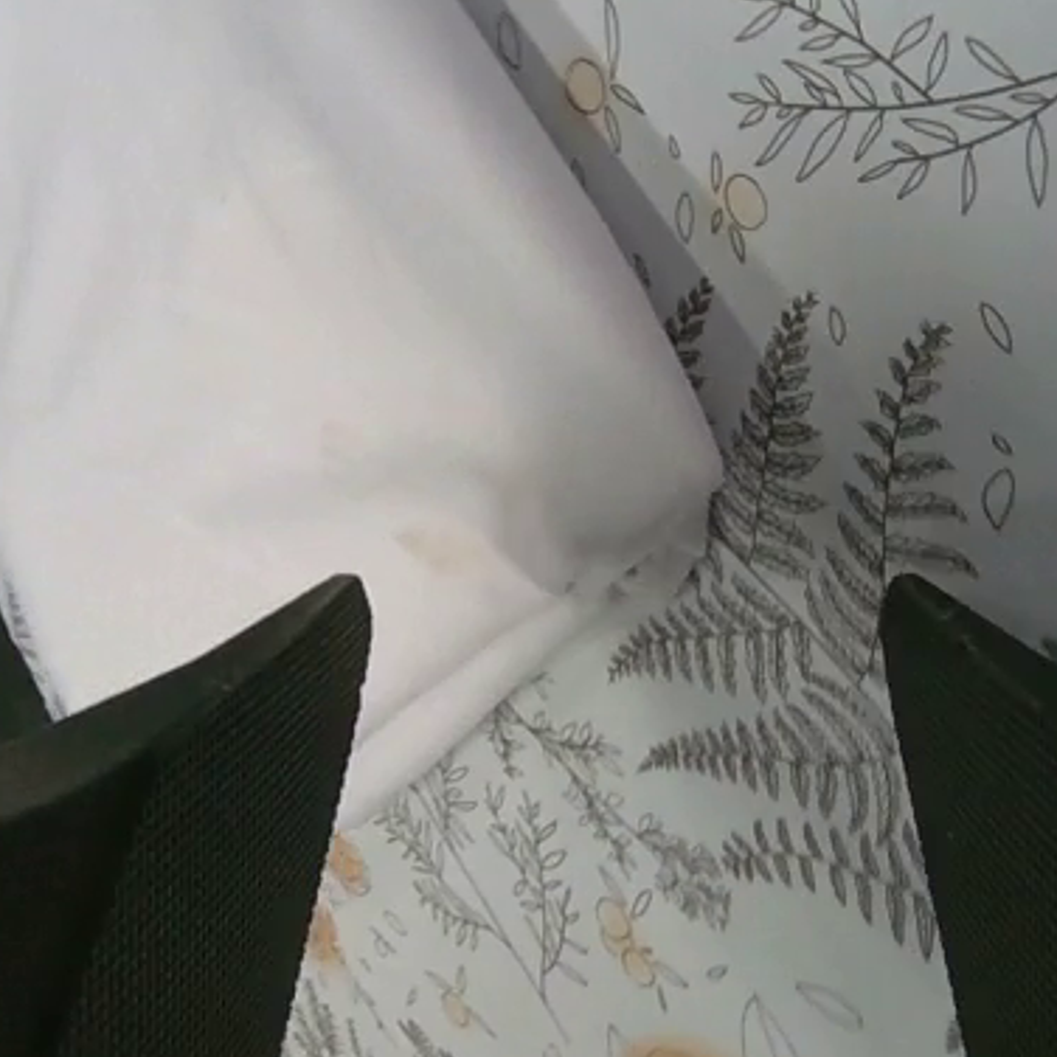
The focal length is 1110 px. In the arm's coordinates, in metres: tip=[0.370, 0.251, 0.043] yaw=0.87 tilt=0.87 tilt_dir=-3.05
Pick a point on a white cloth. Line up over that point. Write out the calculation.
White cloth: pixel (335, 257)
Where the gripper would land: (755, 537)
Offset right in the image ≈ -0.075 m
Offset up in the image ≈ 0.040 m
Image right, in the arm's axes = (cos(yaw), sin(yaw)) = (cos(0.87), sin(0.87)) = (0.645, 0.764)
Image up, in the arm's axes = (-sin(yaw), cos(yaw)) = (-0.764, 0.645)
Move = offset right · image right + offset up · image up = -0.075 · (0.645, 0.764) + 0.040 · (-0.764, 0.645) = (-0.079, -0.032) m
New position = tip + move = (0.370, 0.251) + (-0.079, -0.032) = (0.291, 0.219) m
Length of the move = √((-0.079)² + (-0.032)²) = 0.085 m
Lined up already (within 0.02 m)? 0.085 ≥ 0.02, so no
